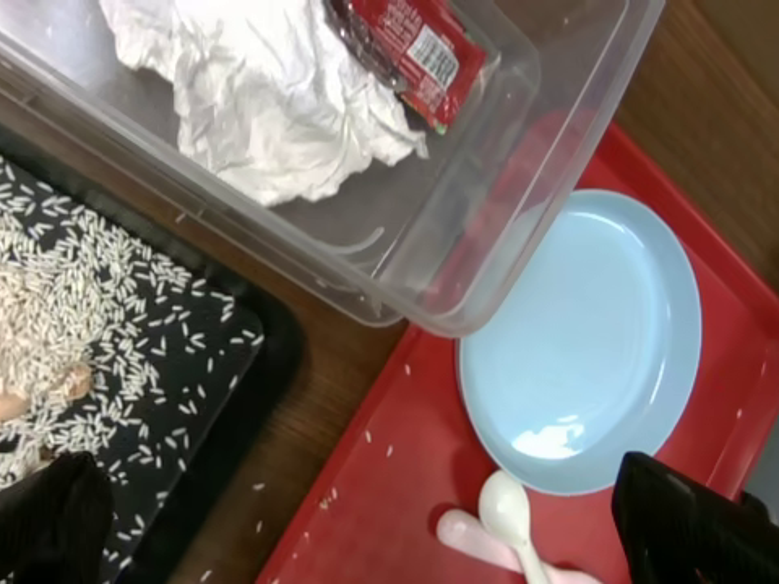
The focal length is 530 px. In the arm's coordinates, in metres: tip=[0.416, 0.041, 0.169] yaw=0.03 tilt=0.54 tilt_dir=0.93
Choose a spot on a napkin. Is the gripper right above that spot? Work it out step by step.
Napkin: pixel (255, 98)
Spot straight below the gripper: (235, 345)
Gap right in the image ≈ 0.007 m
Gap up in the image ≈ 0.117 m
Image right, in the arm's axes = (cos(yaw), sin(yaw)) = (cos(0.03), sin(0.03)) = (1.000, 0.030)
Image up, in the arm's axes = (-sin(yaw), cos(yaw)) = (-0.030, 1.000)
Move = gap right × image right + gap up × image up = 0.007 × (1.000, 0.030) + 0.117 × (-0.030, 1.000) = (0.003, 0.117) m
Goal = tip + move = (0.416, 0.041) + (0.003, 0.117) = (0.419, 0.158) m
Distance to move = √(0.003² + 0.117²) = 0.117 m
Lined up (within 0.02 m)? 0.117 ≥ 0.02, so no
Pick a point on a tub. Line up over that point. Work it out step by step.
Tub: pixel (494, 244)
Spot straight below the gripper: (235, 345)
Gap right in the image ≈ 0.088 m
Gap up in the image ≈ 0.048 m
Image right, in the arm's axes = (cos(yaw), sin(yaw)) = (cos(0.03), sin(0.03)) = (1.000, 0.030)
Image up, in the arm's axes = (-sin(yaw), cos(yaw)) = (-0.030, 1.000)
Move = gap right × image right + gap up × image up = 0.088 × (1.000, 0.030) + 0.048 × (-0.030, 1.000) = (0.087, 0.051) m
Goal = tip + move = (0.416, 0.041) + (0.087, 0.051) = (0.503, 0.092) m
Distance to move = √(0.087² + 0.051²) = 0.101 m
Already lined up (within 0.02 m)? 0.101 ≥ 0.02, so no
